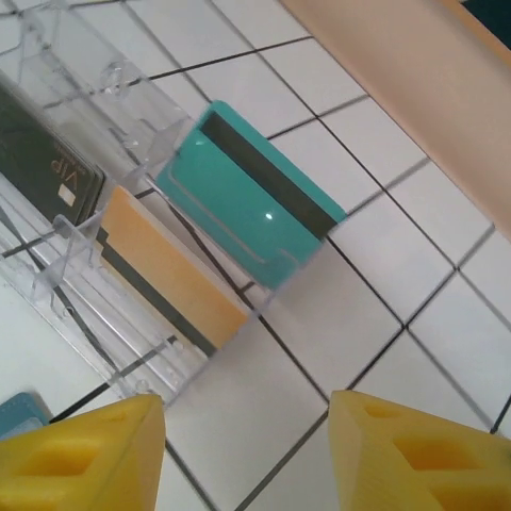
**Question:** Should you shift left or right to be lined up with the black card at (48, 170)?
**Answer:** Left.

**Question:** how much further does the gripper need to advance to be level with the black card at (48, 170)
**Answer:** 6.0in.

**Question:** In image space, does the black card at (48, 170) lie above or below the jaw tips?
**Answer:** Above.

